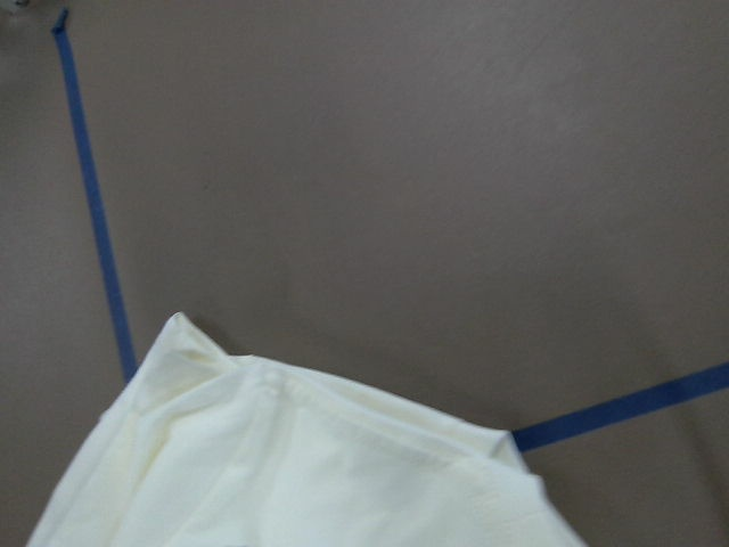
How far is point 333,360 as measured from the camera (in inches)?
10.76

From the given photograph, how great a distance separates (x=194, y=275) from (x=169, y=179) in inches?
2.50

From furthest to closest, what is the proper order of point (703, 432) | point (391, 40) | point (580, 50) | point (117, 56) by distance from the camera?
point (117, 56), point (391, 40), point (580, 50), point (703, 432)

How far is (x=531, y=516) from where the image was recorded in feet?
0.741

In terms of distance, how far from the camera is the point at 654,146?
0.249 metres

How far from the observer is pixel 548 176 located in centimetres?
26.1

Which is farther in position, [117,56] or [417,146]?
[117,56]

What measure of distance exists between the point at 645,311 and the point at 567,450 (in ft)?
0.234

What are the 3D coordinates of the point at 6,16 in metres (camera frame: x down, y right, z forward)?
(-0.186, -0.261, 0.380)

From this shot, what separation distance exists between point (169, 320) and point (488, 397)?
174 mm

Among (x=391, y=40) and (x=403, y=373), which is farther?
(x=391, y=40)

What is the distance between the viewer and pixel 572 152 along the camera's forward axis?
25.9 centimetres

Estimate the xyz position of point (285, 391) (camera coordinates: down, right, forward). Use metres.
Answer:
(0.062, -0.042, 0.272)

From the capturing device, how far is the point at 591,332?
24.1cm

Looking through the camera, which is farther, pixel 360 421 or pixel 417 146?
pixel 417 146

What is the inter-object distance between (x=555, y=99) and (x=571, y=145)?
0.026 m

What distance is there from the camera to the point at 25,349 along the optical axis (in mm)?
325

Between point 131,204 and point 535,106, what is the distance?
0.241 m

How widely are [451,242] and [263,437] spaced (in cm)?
13.7

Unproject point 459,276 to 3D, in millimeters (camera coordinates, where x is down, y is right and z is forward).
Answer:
(2, 47, 263)

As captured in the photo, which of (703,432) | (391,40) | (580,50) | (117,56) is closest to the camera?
(703,432)

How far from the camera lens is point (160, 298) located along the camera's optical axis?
307mm

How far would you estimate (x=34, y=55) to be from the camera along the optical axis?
367 millimetres
